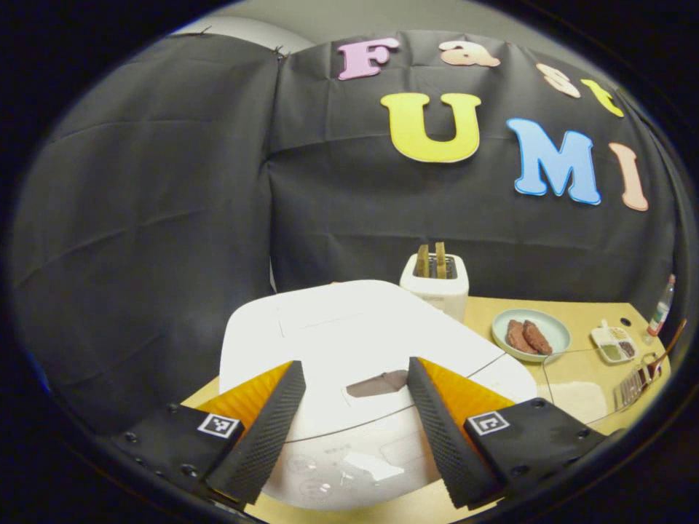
Does the point at (x=425, y=241) appear closer to the camera than the point at (x=463, y=184) in this picture? No.
Does the point at (x=162, y=255) appear closer to the camera than the point at (x=245, y=248) in this picture? Yes.
Does the point at (x=527, y=230) appear closer to the camera than the point at (x=209, y=377) in this picture? Yes.
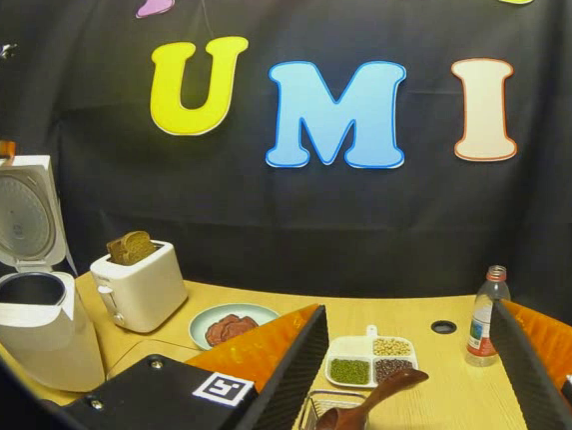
Does the point at (x=292, y=26) appear closer to the camera than the point at (x=470, y=342) in this picture? No.
Does the point at (x=384, y=127) appear closer to the camera than the point at (x=212, y=254) in this picture? Yes.
